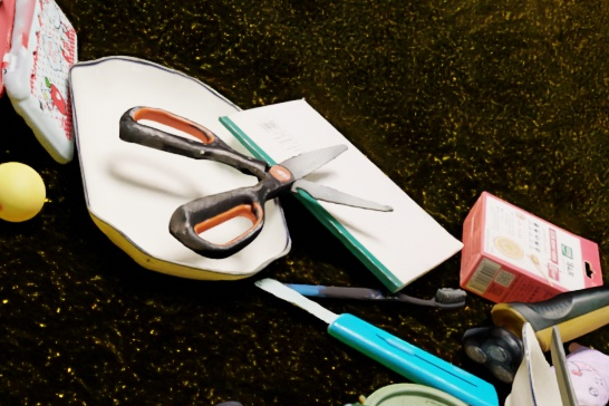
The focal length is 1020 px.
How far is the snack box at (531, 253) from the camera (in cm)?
95.3
